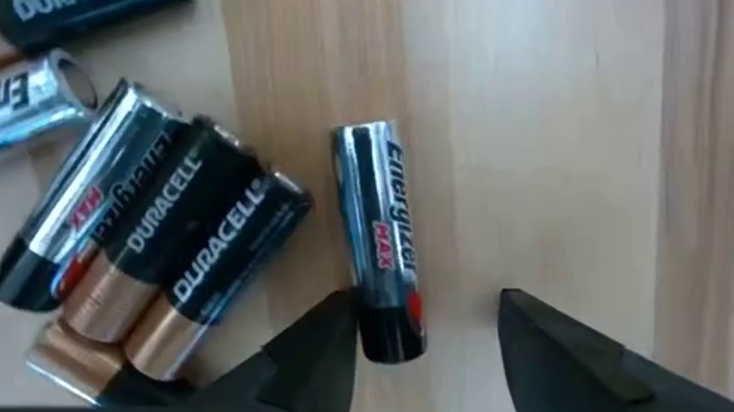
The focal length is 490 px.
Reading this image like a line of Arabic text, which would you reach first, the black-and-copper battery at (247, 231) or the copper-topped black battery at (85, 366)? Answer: The black-and-copper battery
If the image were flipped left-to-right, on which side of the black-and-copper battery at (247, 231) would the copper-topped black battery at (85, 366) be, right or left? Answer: Right
